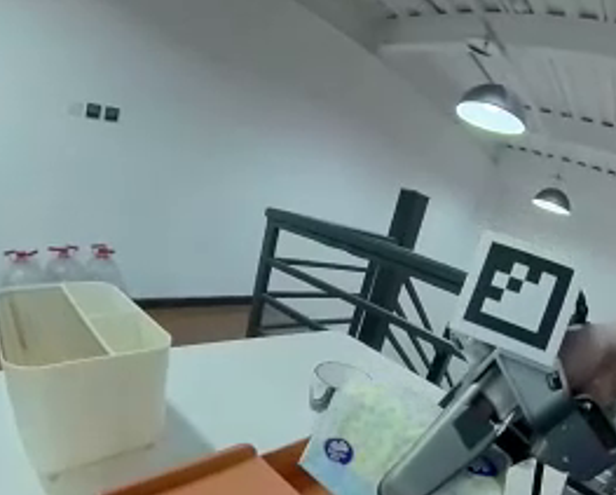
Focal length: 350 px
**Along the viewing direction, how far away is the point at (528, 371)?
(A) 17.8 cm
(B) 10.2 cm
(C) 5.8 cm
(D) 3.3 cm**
A

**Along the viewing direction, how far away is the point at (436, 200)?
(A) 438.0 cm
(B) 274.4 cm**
A

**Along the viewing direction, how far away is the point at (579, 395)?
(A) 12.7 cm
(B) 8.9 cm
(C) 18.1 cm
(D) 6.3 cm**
C

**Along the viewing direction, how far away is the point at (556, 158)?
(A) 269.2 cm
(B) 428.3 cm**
B

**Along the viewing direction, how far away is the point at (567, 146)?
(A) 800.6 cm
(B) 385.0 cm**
B

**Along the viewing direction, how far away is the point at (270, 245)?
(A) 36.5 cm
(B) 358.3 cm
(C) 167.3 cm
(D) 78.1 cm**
C

